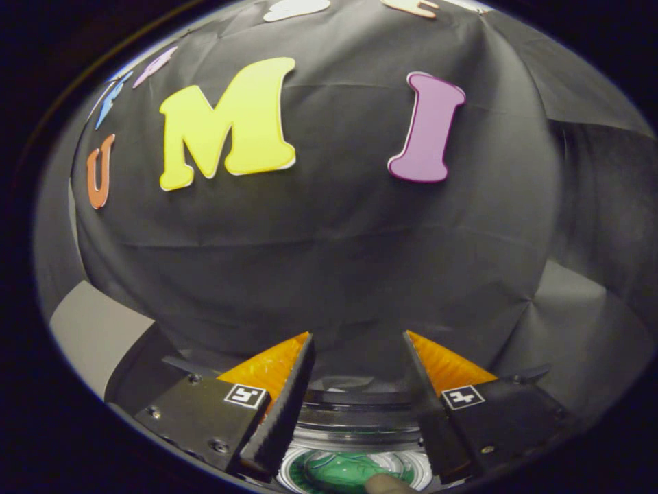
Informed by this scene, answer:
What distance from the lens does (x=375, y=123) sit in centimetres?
36.4

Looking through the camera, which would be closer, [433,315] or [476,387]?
[476,387]

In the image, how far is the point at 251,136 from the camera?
1.254 feet

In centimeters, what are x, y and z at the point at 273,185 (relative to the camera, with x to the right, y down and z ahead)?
(-11.8, -14.5, 43.4)

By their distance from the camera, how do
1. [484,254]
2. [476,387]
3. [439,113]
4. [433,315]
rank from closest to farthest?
[476,387], [439,113], [484,254], [433,315]

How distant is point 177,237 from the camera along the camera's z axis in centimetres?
50.3

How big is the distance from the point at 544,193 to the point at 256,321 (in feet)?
2.785

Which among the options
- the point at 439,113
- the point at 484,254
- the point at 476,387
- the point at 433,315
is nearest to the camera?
the point at 476,387

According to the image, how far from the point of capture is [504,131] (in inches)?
11.77

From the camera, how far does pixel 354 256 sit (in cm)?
49.0

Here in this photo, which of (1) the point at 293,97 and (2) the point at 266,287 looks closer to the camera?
(1) the point at 293,97

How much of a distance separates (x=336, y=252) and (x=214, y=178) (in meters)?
0.347

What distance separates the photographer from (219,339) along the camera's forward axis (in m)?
0.641

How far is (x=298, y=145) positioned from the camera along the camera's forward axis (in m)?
0.394

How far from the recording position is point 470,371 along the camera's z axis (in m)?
0.078

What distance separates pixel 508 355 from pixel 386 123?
73.0 cm

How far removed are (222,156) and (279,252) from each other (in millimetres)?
287

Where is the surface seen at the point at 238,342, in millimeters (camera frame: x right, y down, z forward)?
(-316, 358, 633)

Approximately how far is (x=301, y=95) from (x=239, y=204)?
0.980ft

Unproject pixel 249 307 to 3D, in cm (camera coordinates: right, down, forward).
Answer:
(-22.7, 19.1, 57.0)

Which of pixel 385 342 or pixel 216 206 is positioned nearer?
pixel 216 206

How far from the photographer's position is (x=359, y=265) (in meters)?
0.499

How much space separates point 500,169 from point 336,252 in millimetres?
433
